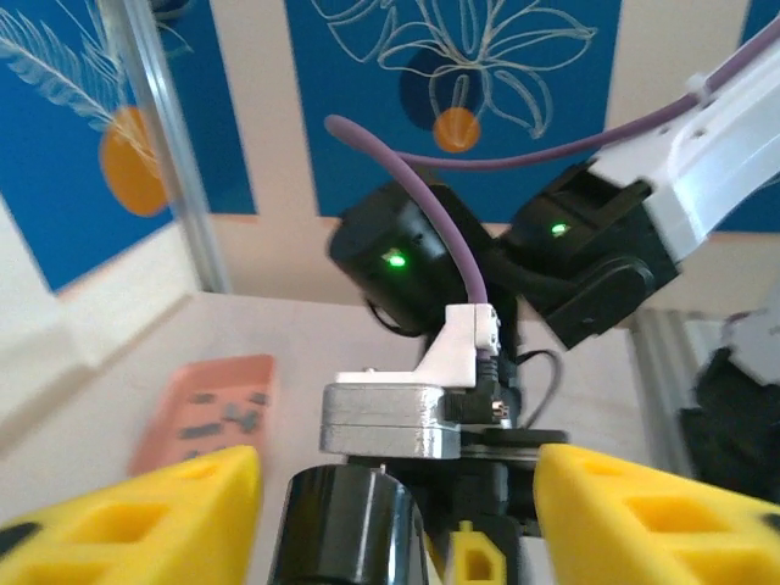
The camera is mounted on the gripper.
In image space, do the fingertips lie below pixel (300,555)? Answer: No.
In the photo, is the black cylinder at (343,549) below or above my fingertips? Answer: Below.
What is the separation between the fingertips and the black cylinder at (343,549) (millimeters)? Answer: 17 mm.
